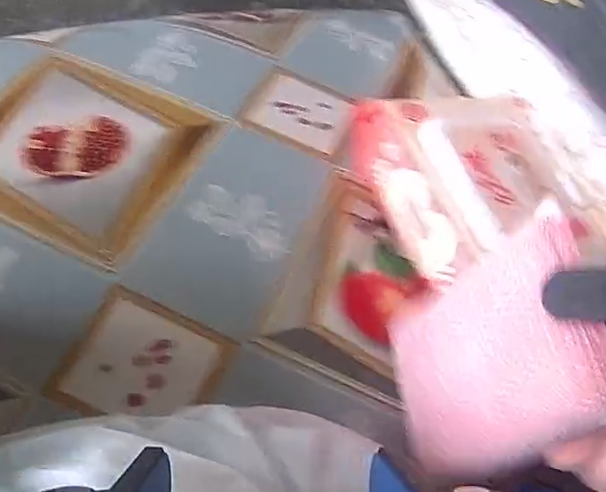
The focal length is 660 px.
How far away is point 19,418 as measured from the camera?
274 mm

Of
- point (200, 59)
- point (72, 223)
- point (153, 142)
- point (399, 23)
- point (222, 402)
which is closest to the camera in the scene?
point (222, 402)

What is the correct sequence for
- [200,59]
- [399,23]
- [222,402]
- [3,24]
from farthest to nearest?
1. [3,24]
2. [399,23]
3. [200,59]
4. [222,402]

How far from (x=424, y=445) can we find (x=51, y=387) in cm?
17.1

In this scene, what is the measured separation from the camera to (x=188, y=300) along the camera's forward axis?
33.4cm

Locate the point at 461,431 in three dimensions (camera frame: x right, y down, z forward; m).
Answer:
(0.066, 0.075, 0.260)

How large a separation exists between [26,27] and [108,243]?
107.6 cm

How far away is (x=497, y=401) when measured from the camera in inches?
9.73

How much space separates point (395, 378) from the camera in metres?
0.33

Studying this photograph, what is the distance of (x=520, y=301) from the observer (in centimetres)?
24.7

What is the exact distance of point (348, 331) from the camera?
1.118ft

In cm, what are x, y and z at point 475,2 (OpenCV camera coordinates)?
(12.6, -18.0, 45.5)

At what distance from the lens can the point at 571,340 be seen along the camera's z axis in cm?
23.0

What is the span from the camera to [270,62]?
1.519 ft

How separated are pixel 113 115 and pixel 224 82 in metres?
0.08

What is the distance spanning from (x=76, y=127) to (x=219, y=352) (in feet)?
0.58

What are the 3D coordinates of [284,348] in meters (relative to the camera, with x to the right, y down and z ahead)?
(-0.009, 0.051, 0.327)

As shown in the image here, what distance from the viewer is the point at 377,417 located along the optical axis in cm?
31.3

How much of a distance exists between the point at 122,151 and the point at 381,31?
0.815ft

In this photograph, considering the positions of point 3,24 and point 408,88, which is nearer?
point 408,88

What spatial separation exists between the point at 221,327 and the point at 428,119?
0.17 metres

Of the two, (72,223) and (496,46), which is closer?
(72,223)

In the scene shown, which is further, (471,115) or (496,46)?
(496,46)
